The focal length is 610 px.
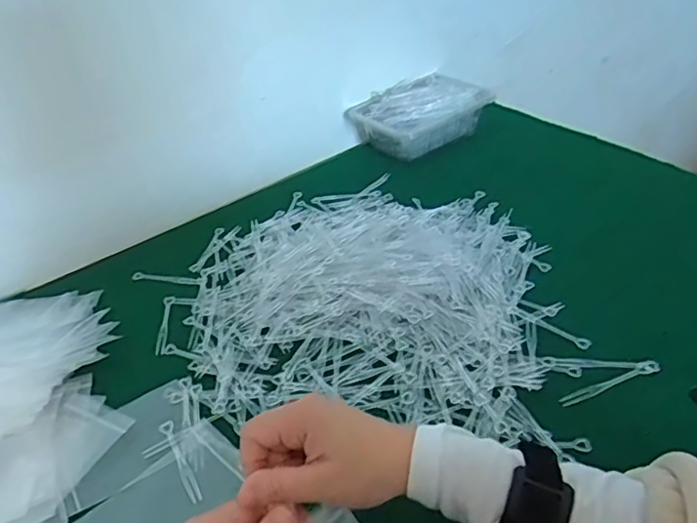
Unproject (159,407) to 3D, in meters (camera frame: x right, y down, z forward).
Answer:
(-0.164, 0.127, 0.526)

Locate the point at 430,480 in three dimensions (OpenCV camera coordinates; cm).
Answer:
(5.0, 13.2, 36.4)

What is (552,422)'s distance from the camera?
473 mm

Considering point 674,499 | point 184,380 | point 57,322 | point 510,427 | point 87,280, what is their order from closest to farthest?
point 674,499 < point 510,427 < point 184,380 < point 57,322 < point 87,280

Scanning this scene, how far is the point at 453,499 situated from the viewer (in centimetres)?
36.4

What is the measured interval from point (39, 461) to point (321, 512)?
0.251 meters

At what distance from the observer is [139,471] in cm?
47.8

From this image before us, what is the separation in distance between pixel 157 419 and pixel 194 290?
168 millimetres

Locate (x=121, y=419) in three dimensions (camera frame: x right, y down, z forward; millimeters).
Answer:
(-193, 134, 515)

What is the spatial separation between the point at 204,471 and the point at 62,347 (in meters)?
0.205

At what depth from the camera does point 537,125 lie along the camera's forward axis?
86.5 centimetres

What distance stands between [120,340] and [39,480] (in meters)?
0.154

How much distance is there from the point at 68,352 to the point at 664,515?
1.637 feet

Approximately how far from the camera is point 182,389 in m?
0.540

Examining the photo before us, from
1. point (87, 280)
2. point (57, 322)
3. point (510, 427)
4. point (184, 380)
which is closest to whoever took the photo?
point (510, 427)

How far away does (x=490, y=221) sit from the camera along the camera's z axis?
681mm

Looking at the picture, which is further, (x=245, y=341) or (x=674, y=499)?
(x=245, y=341)

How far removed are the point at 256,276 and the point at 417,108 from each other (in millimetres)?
325

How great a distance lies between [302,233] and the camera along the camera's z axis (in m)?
0.678

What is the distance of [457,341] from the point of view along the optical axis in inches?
21.28

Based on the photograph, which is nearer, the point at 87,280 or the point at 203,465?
the point at 203,465

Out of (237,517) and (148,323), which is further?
(148,323)

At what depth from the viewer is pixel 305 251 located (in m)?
0.647
